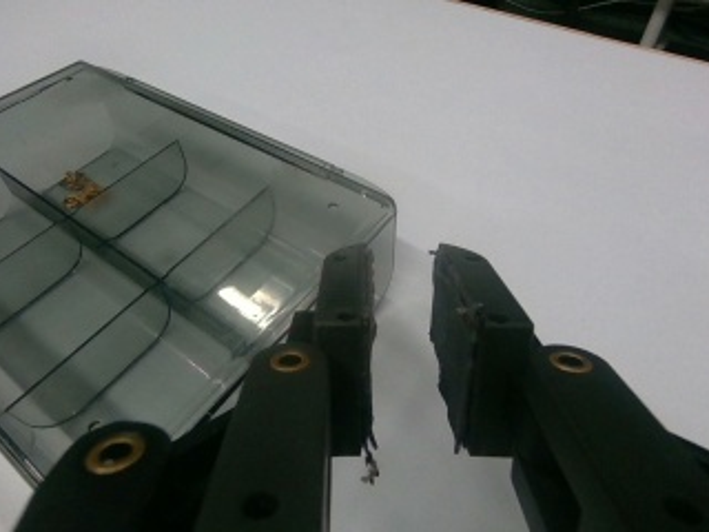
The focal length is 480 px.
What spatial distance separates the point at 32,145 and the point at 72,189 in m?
0.026

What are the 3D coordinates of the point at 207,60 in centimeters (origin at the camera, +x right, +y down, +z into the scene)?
(-9.9, -13.7, 32.1)

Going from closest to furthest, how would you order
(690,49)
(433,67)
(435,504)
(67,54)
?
1. (435,504)
2. (433,67)
3. (67,54)
4. (690,49)

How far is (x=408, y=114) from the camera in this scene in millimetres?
272

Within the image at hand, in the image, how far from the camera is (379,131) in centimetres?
26.4

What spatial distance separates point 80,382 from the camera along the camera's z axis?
0.172 metres

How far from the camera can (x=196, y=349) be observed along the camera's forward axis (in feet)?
0.581

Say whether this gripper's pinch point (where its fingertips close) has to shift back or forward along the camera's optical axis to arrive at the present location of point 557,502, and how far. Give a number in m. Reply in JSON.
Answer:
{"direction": "back", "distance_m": 0.049}

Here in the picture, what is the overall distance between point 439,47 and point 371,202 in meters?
0.204

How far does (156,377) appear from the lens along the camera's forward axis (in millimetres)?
172

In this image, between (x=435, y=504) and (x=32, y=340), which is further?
(x=32, y=340)

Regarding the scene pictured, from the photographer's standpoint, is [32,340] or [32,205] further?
[32,205]

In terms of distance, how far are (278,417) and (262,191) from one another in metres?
0.145

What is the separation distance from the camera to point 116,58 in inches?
12.93

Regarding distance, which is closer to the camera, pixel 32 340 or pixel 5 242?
pixel 32 340

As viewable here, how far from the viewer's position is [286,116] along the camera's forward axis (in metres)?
0.277

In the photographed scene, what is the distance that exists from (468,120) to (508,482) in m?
0.189

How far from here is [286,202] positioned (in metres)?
0.200

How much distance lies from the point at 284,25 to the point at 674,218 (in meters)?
0.282

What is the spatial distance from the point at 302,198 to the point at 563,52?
0.741 feet

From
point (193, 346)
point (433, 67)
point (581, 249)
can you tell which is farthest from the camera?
point (433, 67)

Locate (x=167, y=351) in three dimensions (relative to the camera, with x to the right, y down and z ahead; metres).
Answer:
(-0.069, 0.032, 0.178)

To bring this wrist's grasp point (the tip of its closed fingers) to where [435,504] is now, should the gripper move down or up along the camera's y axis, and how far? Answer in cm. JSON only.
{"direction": "down", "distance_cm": 6.5}

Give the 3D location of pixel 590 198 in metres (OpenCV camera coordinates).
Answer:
(0.110, -0.032, 0.224)

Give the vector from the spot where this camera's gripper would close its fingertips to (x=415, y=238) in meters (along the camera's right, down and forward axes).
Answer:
(0.018, -0.019, 0.101)

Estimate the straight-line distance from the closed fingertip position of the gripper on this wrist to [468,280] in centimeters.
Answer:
2.9

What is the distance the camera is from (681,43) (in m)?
1.540
